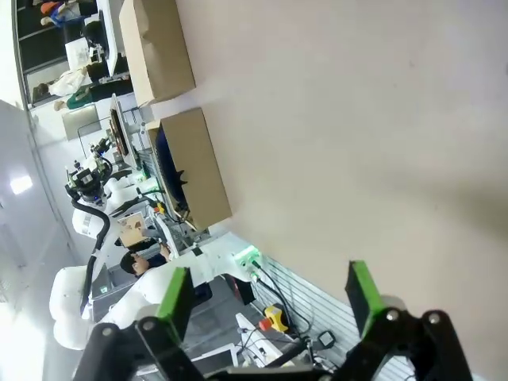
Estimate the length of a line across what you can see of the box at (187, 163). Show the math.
Real size ≈ 23.4 cm
Endpoints: (173, 116), (206, 227)
Size in the image = √((206 - 173)² + (227 - 116)²) = 116 px
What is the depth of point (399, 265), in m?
0.263
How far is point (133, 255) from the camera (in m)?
2.918
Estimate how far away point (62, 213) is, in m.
5.084
